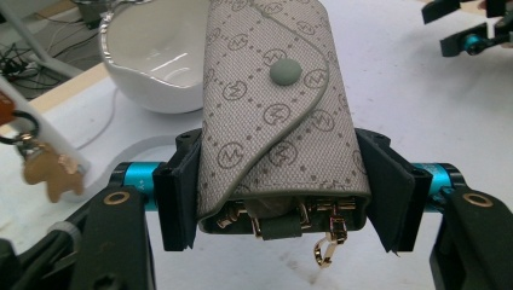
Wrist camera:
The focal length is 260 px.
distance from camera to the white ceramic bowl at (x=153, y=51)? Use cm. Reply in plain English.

The depth is 30.1 cm.

